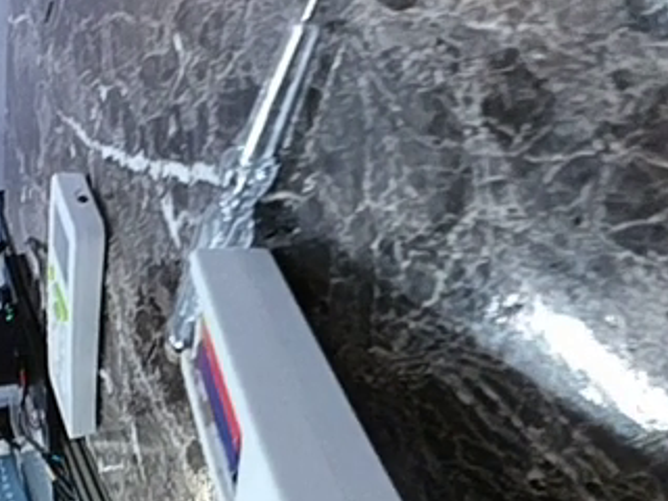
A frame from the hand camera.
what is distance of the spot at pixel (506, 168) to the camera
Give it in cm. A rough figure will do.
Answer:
Around 10 cm.
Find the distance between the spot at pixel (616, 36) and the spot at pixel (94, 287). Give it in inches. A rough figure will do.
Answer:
My estimate is 11 in.
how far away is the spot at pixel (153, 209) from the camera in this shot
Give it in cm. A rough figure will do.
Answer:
About 24 cm.
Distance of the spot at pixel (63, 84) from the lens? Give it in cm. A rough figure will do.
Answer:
36 cm, roughly.
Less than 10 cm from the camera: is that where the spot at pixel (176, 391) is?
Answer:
no
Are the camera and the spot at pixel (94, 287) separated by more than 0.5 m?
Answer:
no
